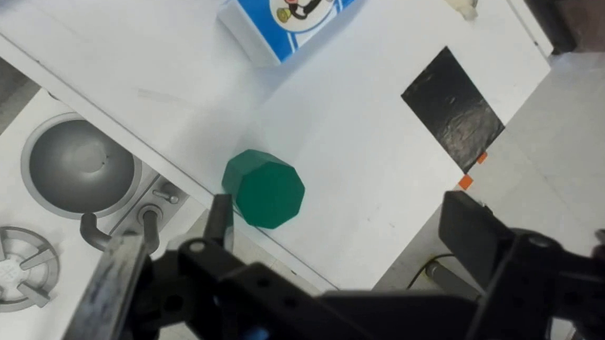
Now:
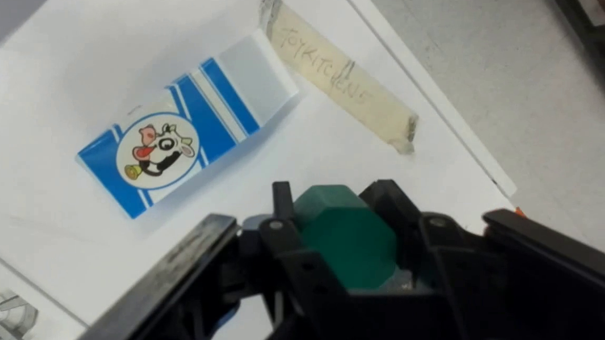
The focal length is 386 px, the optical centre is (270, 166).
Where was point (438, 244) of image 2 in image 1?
on the gripper
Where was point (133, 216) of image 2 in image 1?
[281, 59]
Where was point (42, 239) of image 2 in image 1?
[173, 106]
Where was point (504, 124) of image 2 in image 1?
hidden
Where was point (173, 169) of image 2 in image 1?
[316, 13]
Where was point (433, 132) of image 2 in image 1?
[490, 0]
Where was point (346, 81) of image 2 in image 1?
out of view
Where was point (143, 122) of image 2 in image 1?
out of view
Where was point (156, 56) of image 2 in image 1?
out of view
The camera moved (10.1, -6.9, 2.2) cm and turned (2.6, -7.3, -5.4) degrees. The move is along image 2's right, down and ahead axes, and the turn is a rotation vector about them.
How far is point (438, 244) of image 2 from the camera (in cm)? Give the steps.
Same point in image 1: it moves with the camera, so can't triangulate
Depth by eye ≈ 11.1 cm
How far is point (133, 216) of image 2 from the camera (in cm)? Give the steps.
Same point in image 1: (281, 59)
Lens distortion: small
With the camera's turn undone = (281, 59) rotated by (-2.6, 7.3, 5.4) degrees = (339, 80)
Shift in x = 339 - 133 = 206 px
Pixels from centre = 339 - 270 = 69 px
Depth = (focal length × move right - pixels from centre × move ahead) / shift = (386 × 10.1 - 69 × 2.2) / 206 = (3898.6 - 151.8) / 206 = 3746.8 / 206 = 18.2 cm
